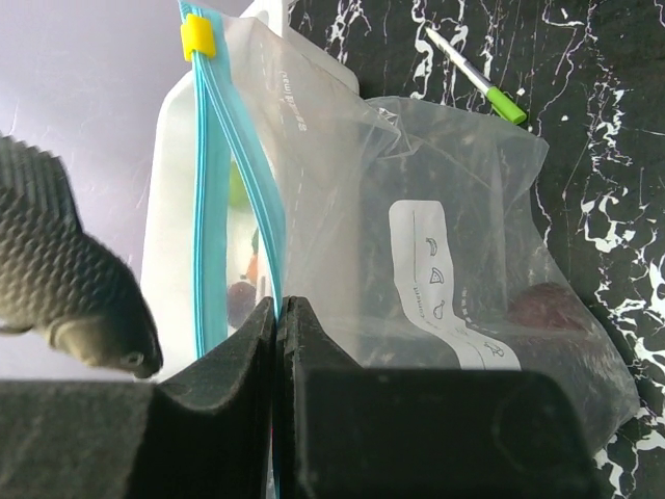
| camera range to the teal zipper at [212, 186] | 0.15 meters |
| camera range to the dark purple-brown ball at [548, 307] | 0.32 meters |
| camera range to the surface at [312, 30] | 0.64 meters |
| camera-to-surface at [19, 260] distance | 0.17 meters |
